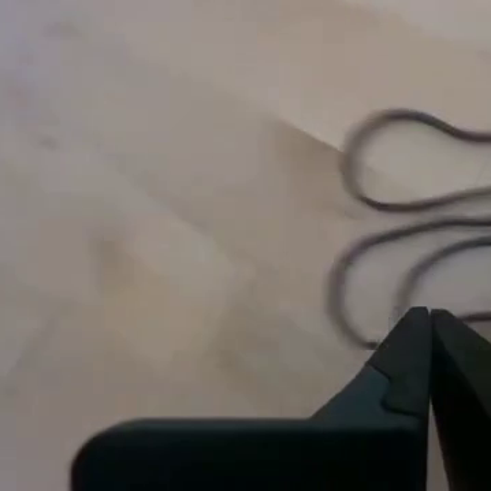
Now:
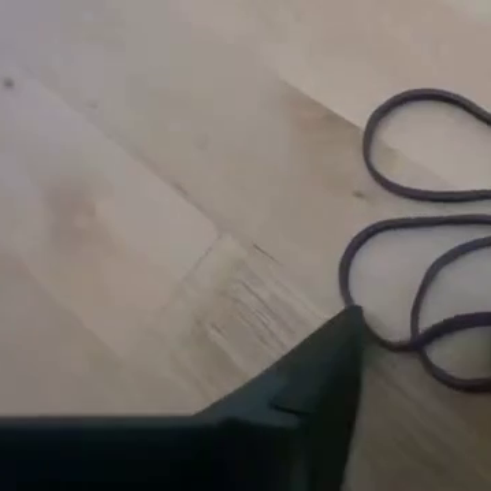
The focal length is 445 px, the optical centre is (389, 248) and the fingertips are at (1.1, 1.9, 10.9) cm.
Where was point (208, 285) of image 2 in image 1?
[230, 309]
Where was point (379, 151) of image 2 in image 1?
[361, 172]
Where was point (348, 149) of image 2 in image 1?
[330, 172]
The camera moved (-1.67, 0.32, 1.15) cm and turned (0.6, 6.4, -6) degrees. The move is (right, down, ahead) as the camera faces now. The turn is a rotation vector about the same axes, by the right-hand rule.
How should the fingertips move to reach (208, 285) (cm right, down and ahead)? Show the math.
Match in image 1: (230, 309)
Lens distortion: small
With the camera's turn undone = (230, 309) rotated by (-0.6, -6.4, 6) degrees = (165, 296)
Disparity in x = 165 - 208 = -43 px
Pixels from centre = 165 - 389 = -224 px
Depth = (focal length * move right - pixels from centre * move ahead) / disparity = (445 * (-1.67) - (-224) * 1.15) / (-43) = (-743.15 - (-257.6)) / (-43) = -485.55 / (-43) = 11.3 cm
Right of the camera = (x - centre x) * depth / focal length = (208 - 389) * 11.3 / 445 = -4.6 cm
Down from the camera = (y - centre y) * depth / focal length = (285 - 248) * 11.3 / 445 = 0.9 cm
Offset = (right, down, depth) - fingertips = (-4.6, 0.9, 11.3) - (1.1, 1.9, 10.9) = (-5.7, -1.0, 0.4) cm
Would the fingertips close on that exact spot? no
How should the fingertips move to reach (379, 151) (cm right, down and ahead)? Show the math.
Match in image 1: (361, 172)
Lens distortion: small
With the camera's turn undone = (361, 172) rotated by (-0.6, -6.4, 6) degrees = (319, 171)
Disparity in x = 319 - 379 = -60 px
Pixels from centre = 319 - 389 = -70 px
Depth = (focal length * move right - pixels from centre * move ahead) / disparity = (445 * (-1.67) - (-70) * 1.15) / (-60) = (-743.15 - (-80.5)) / (-60) = -662.65 / (-60) = 11.0 cm
Right of the camera = (x - centre x) * depth / focal length = (379 - 389) * 11.0 / 445 = -0.2 cm
Down from the camera = (y - centre y) * depth / focal length = (151 - 248) * 11.0 / 445 = -2.4 cm
Offset = (right, down, depth) - fingertips = (-0.2, -2.4, 11.0) - (1.1, 1.9, 10.9) = (-1.3, -4.3, 0.1) cm
Would the fingertips close on that exact spot? no
